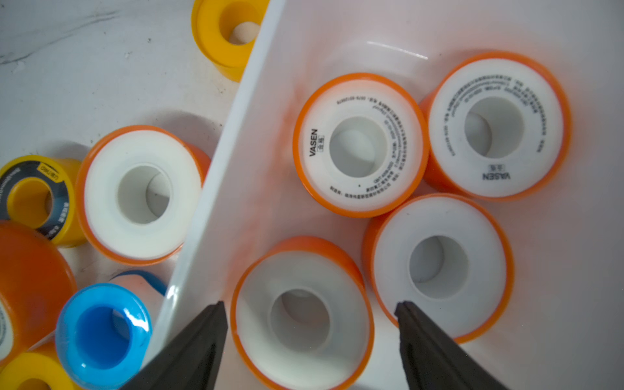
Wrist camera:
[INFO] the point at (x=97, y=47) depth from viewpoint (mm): 148
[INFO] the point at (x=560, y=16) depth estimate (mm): 96
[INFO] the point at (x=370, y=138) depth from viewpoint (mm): 131
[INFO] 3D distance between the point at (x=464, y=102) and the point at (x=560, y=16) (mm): 45
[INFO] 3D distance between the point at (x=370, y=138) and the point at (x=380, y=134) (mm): 14
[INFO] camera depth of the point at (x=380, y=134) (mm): 118
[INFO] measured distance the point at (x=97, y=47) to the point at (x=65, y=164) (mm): 78
